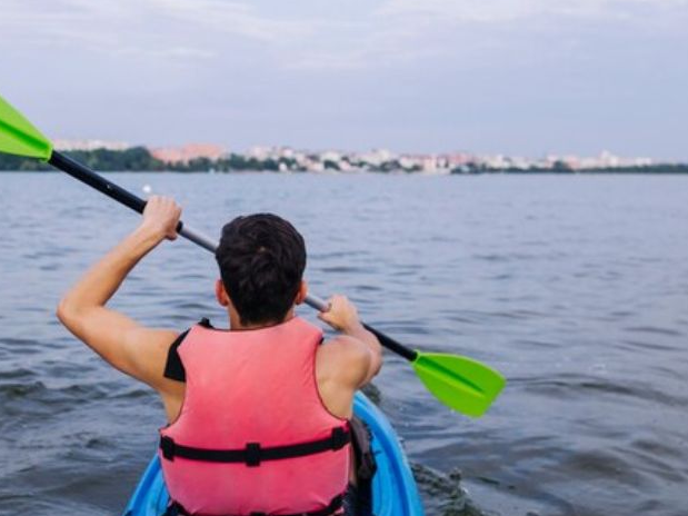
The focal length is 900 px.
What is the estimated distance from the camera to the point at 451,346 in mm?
8917

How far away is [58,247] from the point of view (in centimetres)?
1806

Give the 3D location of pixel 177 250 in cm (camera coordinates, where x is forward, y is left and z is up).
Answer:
(1827, 341, 15)

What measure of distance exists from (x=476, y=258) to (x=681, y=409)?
1059cm

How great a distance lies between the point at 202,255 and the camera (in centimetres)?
1737

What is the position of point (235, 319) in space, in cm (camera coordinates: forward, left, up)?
(270, 33, -19)

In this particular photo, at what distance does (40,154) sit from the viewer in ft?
12.9

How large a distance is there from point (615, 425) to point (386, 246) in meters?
13.4

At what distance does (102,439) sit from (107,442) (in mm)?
53

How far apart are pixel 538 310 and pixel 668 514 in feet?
21.4

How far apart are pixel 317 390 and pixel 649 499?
3069mm

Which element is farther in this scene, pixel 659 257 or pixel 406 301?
pixel 659 257

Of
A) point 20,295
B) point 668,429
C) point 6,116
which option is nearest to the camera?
point 6,116

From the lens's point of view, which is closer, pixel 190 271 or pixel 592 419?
pixel 592 419

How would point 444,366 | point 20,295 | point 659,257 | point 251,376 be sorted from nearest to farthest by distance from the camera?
point 251,376 < point 444,366 < point 20,295 < point 659,257

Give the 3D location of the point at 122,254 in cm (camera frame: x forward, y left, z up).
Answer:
(274, 68, 1)

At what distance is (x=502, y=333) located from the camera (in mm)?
9689

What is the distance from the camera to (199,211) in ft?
108

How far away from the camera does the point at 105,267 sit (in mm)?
2672

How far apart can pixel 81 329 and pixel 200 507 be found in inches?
25.0

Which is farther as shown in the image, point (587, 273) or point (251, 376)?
point (587, 273)

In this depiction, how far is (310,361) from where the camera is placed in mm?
2566

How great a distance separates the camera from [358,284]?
43.2 feet
